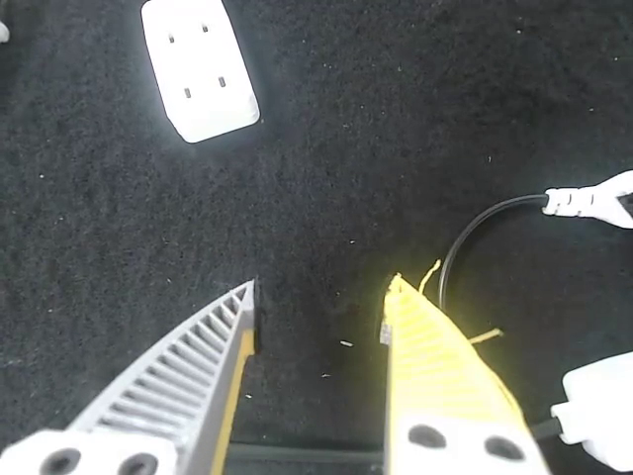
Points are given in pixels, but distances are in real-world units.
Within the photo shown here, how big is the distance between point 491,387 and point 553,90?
0.135 m

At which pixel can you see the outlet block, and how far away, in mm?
(199, 64), 149 mm

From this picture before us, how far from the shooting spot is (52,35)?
178mm

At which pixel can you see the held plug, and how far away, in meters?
(593, 198), 0.153 meters

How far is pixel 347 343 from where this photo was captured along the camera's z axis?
6.03 inches

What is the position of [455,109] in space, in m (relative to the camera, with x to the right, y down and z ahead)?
(0.058, -0.047, 0.173)

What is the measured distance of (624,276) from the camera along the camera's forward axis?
0.158m

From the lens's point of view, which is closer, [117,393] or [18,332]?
[117,393]

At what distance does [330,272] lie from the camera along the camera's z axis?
159 millimetres

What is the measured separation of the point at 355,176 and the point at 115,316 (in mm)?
97

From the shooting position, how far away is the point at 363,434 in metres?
0.146

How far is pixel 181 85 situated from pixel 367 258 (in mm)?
86

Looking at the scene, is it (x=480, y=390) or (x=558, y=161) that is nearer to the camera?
(x=480, y=390)

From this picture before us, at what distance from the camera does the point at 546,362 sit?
0.496 ft

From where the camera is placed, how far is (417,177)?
0.168 metres

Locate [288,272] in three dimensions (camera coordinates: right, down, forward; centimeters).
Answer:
(-0.6, 1.5, 15.7)

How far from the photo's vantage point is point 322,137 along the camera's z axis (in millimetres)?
168

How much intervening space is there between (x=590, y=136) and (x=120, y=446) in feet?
0.599

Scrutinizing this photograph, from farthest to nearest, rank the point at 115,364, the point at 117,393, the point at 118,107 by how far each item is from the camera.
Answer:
the point at 118,107 > the point at 115,364 > the point at 117,393
